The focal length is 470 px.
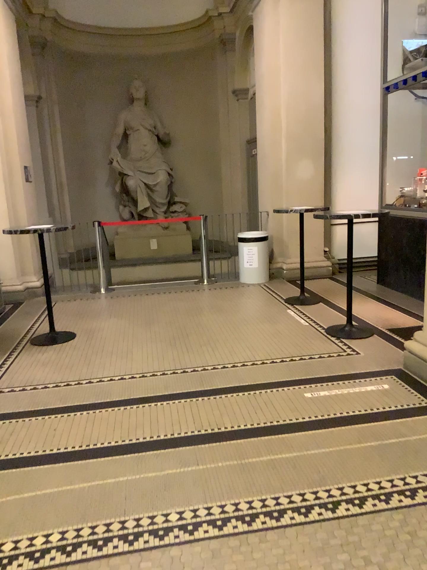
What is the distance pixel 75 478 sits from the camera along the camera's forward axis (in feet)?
7.77

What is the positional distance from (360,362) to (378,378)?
301mm

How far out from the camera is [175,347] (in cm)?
421

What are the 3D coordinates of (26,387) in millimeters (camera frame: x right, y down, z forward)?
(-1374, 803, 3490)

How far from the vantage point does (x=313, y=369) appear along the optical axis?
3578 mm

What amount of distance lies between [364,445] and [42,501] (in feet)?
5.41

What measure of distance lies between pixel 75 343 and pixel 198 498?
8.60 feet

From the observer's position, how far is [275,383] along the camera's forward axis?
133 inches

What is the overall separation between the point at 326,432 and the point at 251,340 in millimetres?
1663

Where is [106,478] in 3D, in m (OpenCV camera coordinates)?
(-0.53, 1.00, 2.35)

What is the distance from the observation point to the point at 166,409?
305 centimetres

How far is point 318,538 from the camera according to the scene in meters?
1.88

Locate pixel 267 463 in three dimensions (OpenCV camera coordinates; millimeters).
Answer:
(277, 940, 2410)

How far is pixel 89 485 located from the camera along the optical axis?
90.7 inches

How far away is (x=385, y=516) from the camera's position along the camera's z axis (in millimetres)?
1980

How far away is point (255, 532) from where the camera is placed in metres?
1.94

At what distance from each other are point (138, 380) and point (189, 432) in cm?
91
